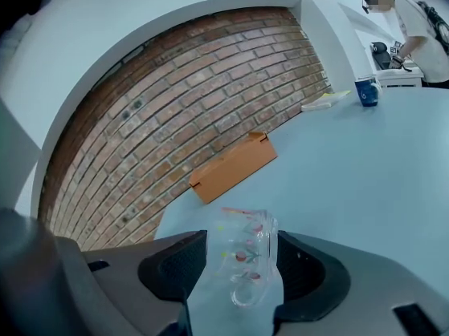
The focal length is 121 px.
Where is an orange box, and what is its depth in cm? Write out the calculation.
Location: (234, 166)
Endpoints: (195, 191), (269, 140)
Span in pixels = √((269 - 195)² + (191 - 140)²) = 90 px
Real span ≈ 23.6 cm
Distance from the camera = focal length × real span / span in pixels = 121 × 23.6 / 90 = 31.7 cm
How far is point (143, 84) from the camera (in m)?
0.365
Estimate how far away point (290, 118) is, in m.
0.594
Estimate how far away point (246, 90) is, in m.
0.494
